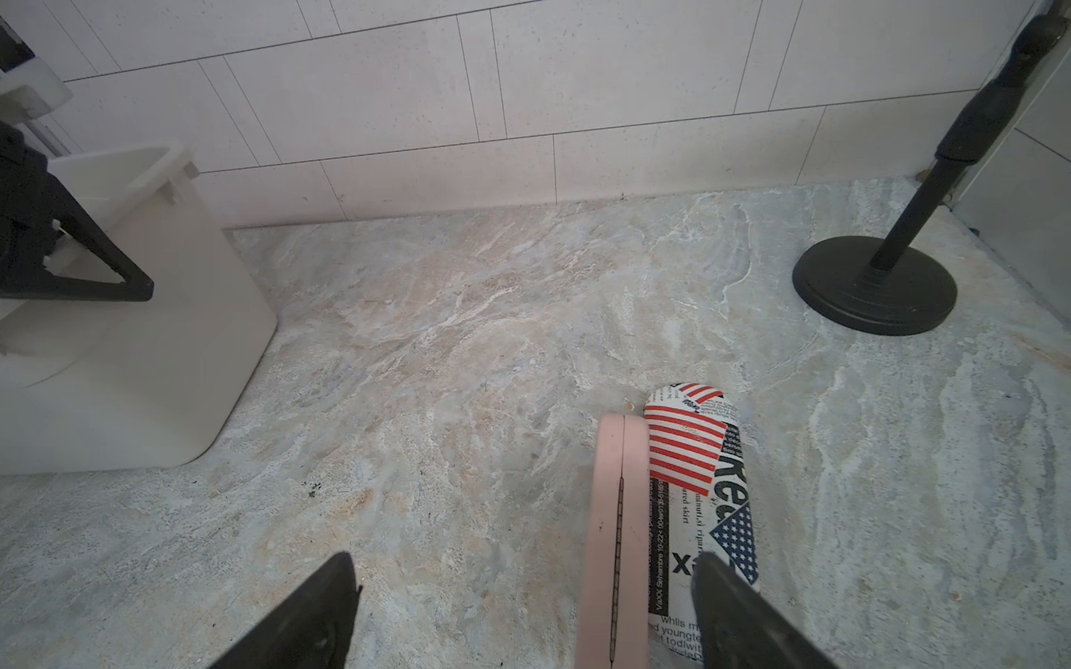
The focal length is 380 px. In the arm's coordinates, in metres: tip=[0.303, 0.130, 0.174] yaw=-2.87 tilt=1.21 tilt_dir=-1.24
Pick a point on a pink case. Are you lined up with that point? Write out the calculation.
Pink case: pixel (619, 481)
Where the gripper would land if it went straight down: (566, 658)
Gap right in the image ≈ 0.038 m
Gap up in the image ≈ 0.063 m
Image right, in the arm's axes = (cos(yaw), sin(yaw)) = (cos(-2.87), sin(-2.87)) = (-0.963, -0.268)
Image up, in the arm's axes = (-sin(yaw), cos(yaw)) = (0.268, -0.963)
Move = gap right * image right + gap up * image up = 0.038 * (-0.963, -0.268) + 0.063 * (0.268, -0.963) = (-0.020, -0.071) m
Target = tip + move = (0.303, 0.130) + (-0.020, -0.071) = (0.283, 0.059) m
Length of the move = sqrt((-0.020)^2 + (-0.071)^2) = 0.074 m
Lined up (within 0.02 m)? 0.074 >= 0.02, so no
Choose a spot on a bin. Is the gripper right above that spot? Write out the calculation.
Bin: pixel (124, 379)
Where the gripper would land if it went straight down: (566, 658)
Gap right in the image ≈ -0.291 m
Gap up in the image ≈ 0.138 m
Image right, in the arm's axes = (cos(yaw), sin(yaw)) = (cos(-2.87), sin(-2.87)) = (-0.963, -0.268)
Image up, in the arm's axes = (-sin(yaw), cos(yaw)) = (0.268, -0.963)
Move = gap right * image right + gap up * image up = -0.291 * (-0.963, -0.268) + 0.138 * (0.268, -0.963) = (0.317, -0.055) m
Target = tip + move = (0.303, 0.130) + (0.317, -0.055) = (0.620, 0.075) m
Length of the move = sqrt(0.317^2 + (-0.055)^2) = 0.322 m
Lined up (within 0.02 m)? 0.322 >= 0.02, so no
